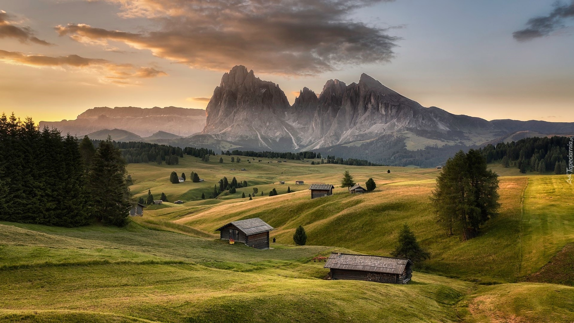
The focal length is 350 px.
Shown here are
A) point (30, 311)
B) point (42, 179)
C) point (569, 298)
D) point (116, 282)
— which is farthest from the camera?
point (42, 179)

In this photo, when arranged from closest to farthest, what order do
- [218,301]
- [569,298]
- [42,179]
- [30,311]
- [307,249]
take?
1. [30,311]
2. [218,301]
3. [569,298]
4. [42,179]
5. [307,249]

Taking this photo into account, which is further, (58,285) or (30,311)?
(58,285)

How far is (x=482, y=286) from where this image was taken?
4806 cm

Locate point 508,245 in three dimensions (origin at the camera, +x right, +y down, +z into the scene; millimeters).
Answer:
(36053, 13754, 57438)

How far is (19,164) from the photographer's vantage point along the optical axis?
52219mm

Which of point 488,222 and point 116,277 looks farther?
point 488,222

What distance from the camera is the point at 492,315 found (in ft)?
113

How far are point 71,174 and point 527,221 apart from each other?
7908 centimetres

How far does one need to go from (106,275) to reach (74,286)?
3.69 meters

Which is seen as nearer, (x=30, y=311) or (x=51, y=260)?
(x=30, y=311)

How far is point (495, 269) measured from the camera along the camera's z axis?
53.0m

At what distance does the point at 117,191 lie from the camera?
6375 centimetres

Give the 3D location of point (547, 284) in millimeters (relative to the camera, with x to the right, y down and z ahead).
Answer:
(31706, 14988, 42969)

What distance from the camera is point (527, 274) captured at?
1938 inches

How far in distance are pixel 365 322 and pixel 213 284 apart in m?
13.1

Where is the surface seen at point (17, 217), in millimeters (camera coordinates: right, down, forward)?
(-37605, 7771, 49156)

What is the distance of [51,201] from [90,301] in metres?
39.2

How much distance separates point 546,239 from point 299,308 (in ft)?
164

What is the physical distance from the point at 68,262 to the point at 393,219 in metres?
63.3

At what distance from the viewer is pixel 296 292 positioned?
96.4 feet

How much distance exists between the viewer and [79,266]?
30.3 metres

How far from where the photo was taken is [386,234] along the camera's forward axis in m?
72.1
